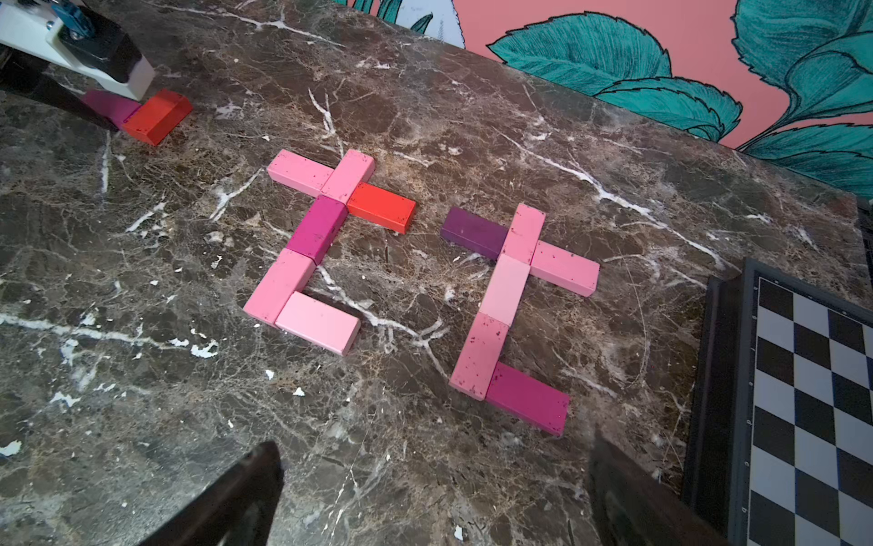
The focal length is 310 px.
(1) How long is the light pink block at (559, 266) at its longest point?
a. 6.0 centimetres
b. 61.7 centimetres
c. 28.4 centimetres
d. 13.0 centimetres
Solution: a
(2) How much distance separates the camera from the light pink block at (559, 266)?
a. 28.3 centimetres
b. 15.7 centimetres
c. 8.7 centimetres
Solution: a
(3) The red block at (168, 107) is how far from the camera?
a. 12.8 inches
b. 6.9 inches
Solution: a
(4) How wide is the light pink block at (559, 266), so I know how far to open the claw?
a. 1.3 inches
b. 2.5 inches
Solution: a
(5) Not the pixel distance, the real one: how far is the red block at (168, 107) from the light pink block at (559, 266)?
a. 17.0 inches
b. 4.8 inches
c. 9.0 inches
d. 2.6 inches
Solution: a
